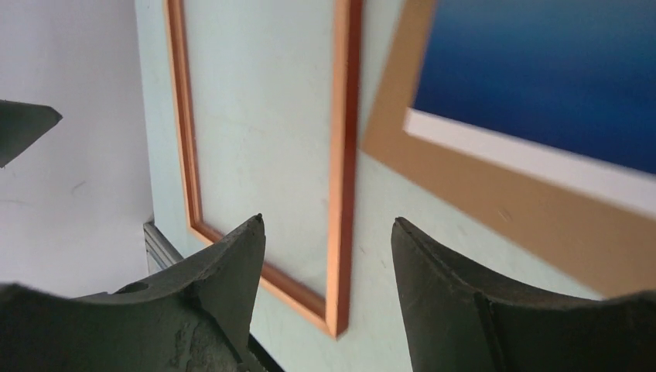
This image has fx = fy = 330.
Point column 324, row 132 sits 30.0 centimeters from the camera.
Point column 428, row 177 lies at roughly 23.5 centimeters from the camera.
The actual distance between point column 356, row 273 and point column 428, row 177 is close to 12.3 centimeters.
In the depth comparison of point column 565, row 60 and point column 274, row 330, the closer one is point column 565, row 60.
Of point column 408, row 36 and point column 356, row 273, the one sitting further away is point column 356, row 273.
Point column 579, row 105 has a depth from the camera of 16.7 centimeters.
